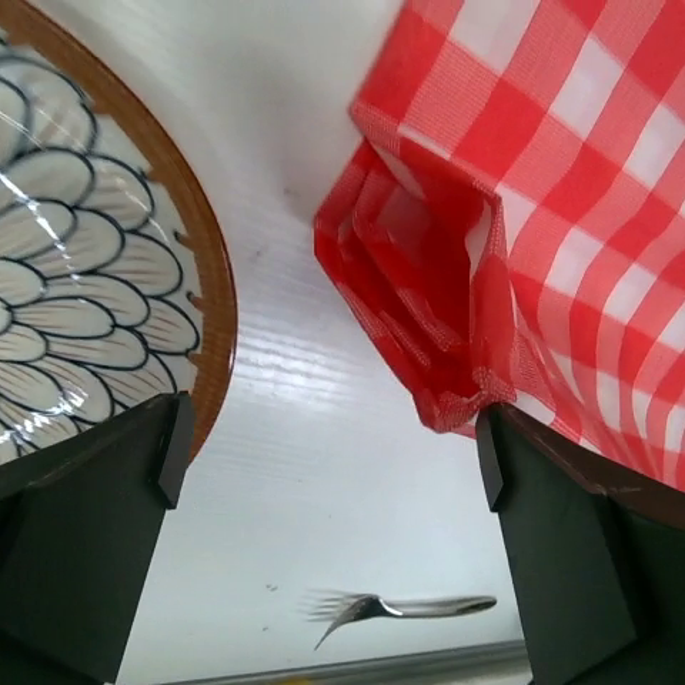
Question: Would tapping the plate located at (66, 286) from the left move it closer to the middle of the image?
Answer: yes

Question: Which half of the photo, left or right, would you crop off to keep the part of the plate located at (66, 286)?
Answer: right

